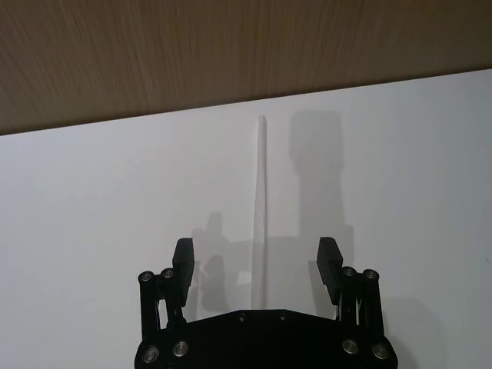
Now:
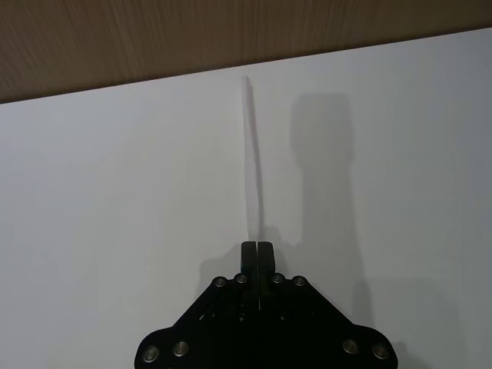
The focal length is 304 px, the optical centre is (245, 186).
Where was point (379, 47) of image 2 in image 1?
[383, 85]
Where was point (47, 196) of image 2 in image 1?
[67, 226]
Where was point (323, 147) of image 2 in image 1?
[330, 184]
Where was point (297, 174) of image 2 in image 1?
[305, 211]
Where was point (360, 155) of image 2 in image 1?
[365, 193]
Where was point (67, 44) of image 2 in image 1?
[91, 79]
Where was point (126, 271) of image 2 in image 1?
hidden
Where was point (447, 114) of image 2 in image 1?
[447, 155]
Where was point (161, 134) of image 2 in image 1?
[176, 167]
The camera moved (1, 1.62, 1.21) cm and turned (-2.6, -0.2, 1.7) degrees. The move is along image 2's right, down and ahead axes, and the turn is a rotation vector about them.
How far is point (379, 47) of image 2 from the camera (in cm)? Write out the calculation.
In image 1: (383, 85)
Lens distortion: small
Corrected for the turn = (383, 85) rotated by (2.6, 0.2, -1.7) degrees = (383, 65)
Shift in y = 65 − 47 = 18 px
Pixels from centre = 65 − 186 = -121 px
Depth = (focal length × move down − pixels from centre × move ahead) / shift = (304 × 1.62 − (-121) × 1.21) / 18 = (492.48 − (-146.41)) / 18 = 638.89 / 18 = 35.5 cm
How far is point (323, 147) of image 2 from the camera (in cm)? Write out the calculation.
In image 1: (330, 184)
Lens distortion: small
Corrected for the turn = (330, 184) rotated by (2.6, 0.2, -1.7) degrees = (331, 168)
Shift in y = 168 − 147 = 21 px
Pixels from centre = 168 − 186 = -18 px
Depth = (focal length × move down − pixels from centre × move ahead) / shift = (304 × 1.62 − (-18) × 1.21) / 21 = (492.48 − (-21.78)) / 21 = 514.26 / 21 = 24.5 cm
